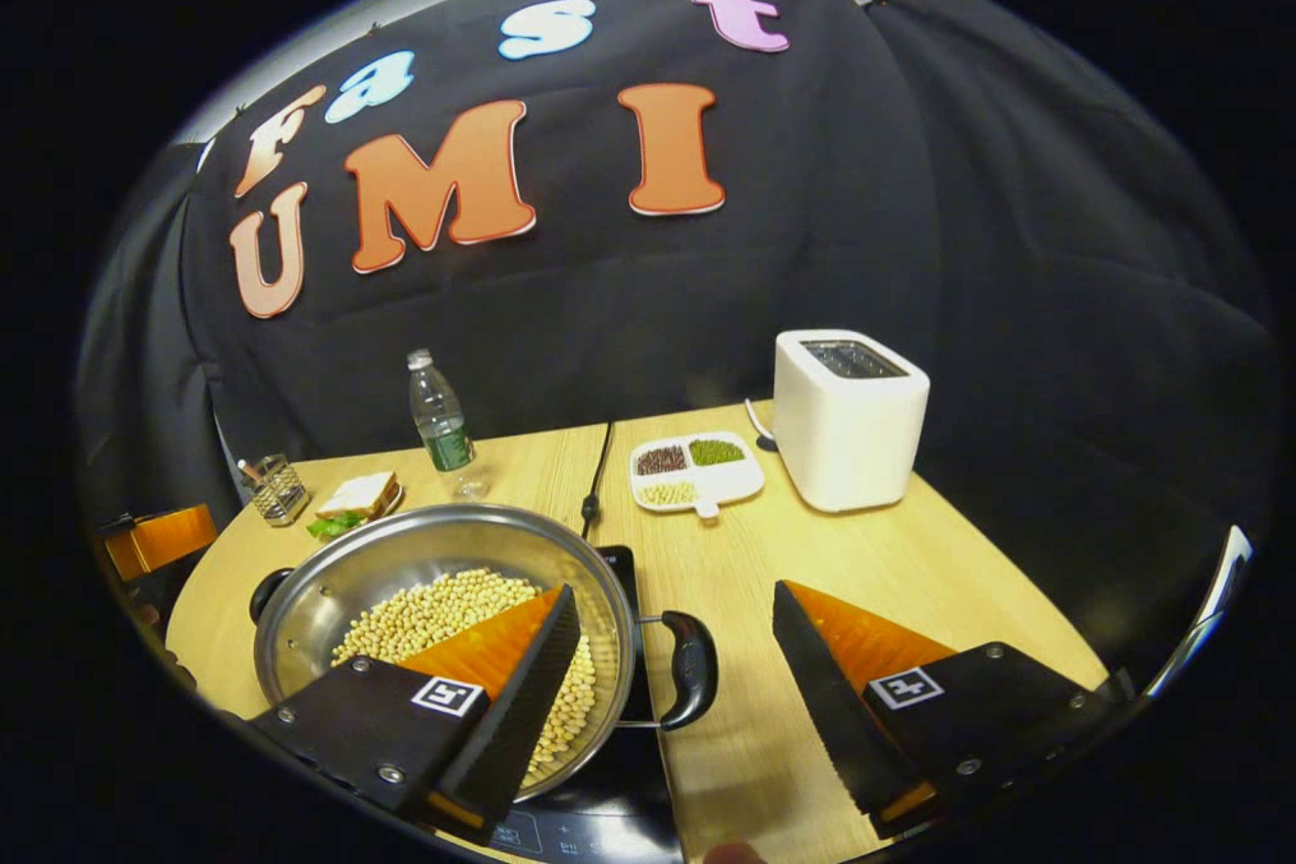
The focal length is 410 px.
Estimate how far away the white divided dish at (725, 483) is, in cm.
50.5
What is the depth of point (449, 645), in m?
0.092
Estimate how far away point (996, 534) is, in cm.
60.5
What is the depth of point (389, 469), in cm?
60.7
